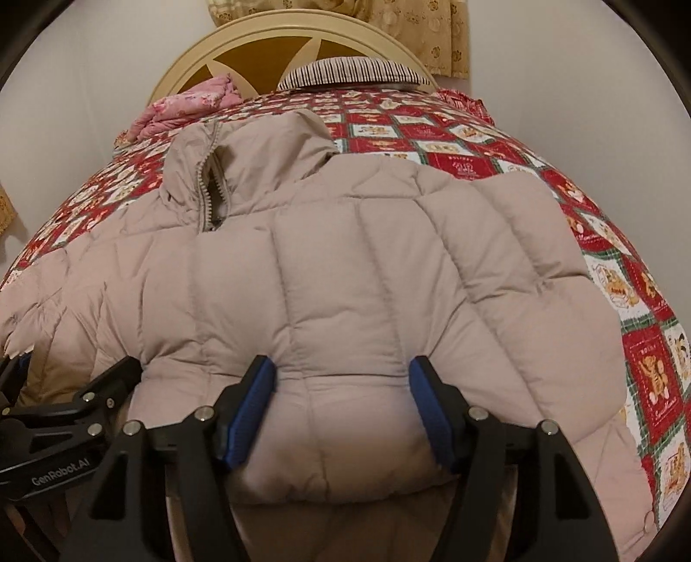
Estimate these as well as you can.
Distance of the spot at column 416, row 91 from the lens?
37.1 inches
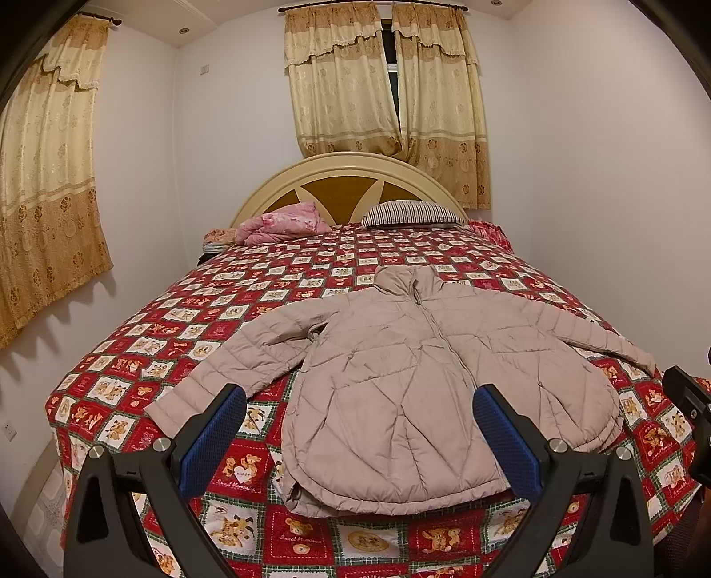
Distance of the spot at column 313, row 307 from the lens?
24.4 inches
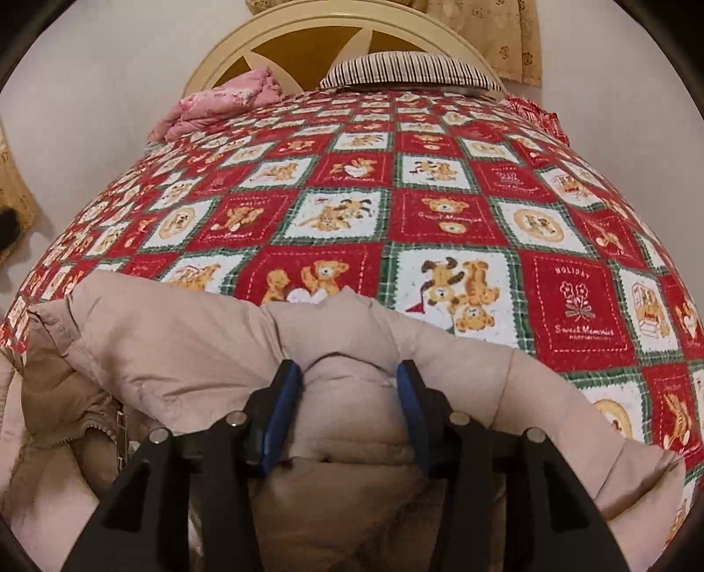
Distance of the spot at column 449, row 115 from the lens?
17.8 inches
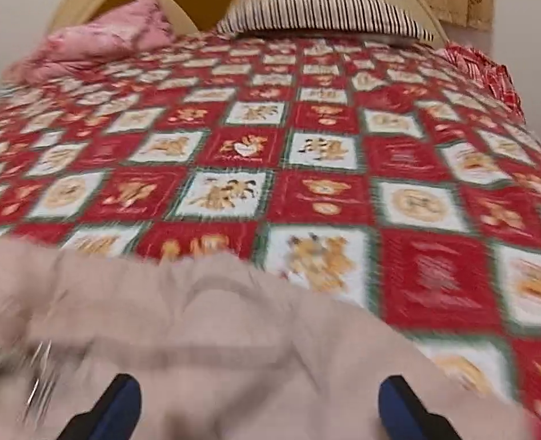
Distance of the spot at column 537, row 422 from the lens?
5.7 inches
